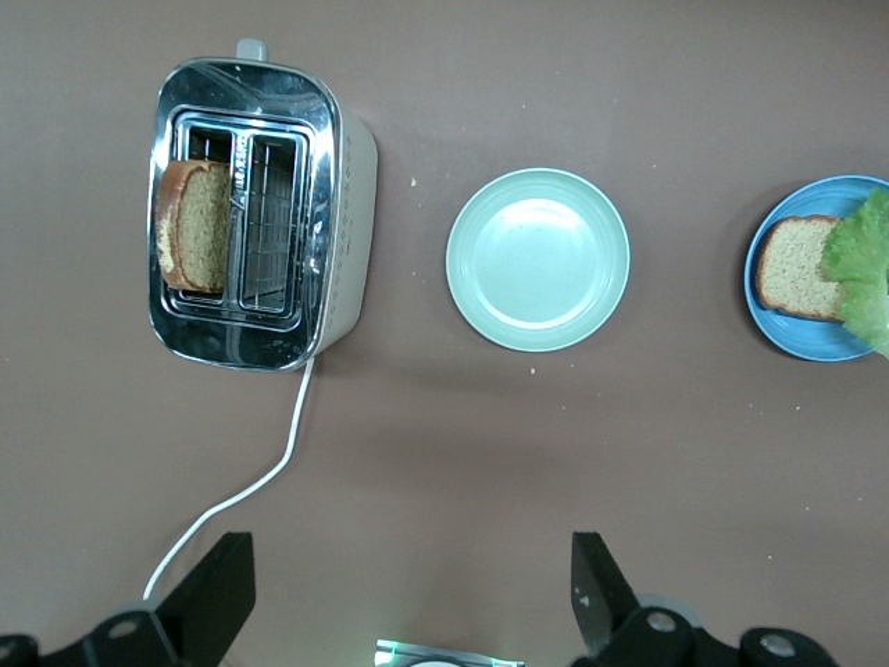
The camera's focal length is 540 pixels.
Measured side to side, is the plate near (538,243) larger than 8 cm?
Yes.
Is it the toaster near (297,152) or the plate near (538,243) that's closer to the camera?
The nearer one is the toaster.
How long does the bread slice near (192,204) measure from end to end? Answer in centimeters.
Looks like 9.9 cm.
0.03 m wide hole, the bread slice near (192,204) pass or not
No.
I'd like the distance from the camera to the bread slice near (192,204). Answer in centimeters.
41.0 cm from the camera.
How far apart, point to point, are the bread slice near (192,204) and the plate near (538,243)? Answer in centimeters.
~35.1 cm
